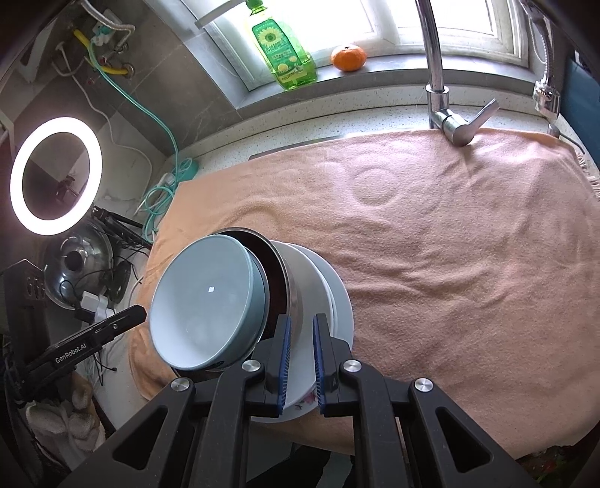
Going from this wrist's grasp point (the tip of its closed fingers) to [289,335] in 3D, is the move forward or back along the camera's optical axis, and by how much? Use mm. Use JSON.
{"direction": "back", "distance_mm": 26}

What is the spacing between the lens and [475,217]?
0.688ft

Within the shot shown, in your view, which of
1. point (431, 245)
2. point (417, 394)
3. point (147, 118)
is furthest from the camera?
point (147, 118)

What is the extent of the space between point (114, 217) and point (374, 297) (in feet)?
2.06

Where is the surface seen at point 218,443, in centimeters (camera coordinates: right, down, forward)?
(-2.1, 4.6, 4.2)

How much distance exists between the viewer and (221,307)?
0.557 feet

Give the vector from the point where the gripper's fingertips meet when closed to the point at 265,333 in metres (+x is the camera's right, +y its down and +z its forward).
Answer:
(-0.025, 0.012, 0.020)

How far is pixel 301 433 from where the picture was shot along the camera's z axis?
199 mm

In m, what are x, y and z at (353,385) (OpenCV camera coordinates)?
(0.018, 0.043, 0.071)

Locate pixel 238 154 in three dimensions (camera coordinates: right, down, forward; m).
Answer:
(-0.157, -0.267, 0.525)

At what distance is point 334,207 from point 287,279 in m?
0.16

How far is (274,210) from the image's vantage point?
1.085 ft

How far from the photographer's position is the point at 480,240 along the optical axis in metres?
0.20

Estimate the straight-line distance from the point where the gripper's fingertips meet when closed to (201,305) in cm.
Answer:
9.9

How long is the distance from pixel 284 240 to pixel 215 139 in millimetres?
471

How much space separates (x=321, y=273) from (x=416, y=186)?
0.17 m

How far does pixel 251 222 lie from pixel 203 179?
231 mm

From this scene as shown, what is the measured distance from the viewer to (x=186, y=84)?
0.40m

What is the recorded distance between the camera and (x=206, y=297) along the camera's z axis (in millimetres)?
183

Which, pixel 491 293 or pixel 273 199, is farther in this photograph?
pixel 273 199

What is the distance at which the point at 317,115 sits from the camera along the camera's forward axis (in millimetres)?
459

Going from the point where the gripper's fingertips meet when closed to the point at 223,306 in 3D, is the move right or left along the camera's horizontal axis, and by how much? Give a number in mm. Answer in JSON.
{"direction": "left", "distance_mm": 61}

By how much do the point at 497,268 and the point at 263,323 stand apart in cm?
23.7

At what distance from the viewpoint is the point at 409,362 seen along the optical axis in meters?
0.19

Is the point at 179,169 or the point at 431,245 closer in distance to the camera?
the point at 431,245

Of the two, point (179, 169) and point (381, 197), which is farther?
point (179, 169)

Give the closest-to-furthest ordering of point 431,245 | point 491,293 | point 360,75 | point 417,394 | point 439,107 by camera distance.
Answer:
point 417,394
point 491,293
point 431,245
point 439,107
point 360,75
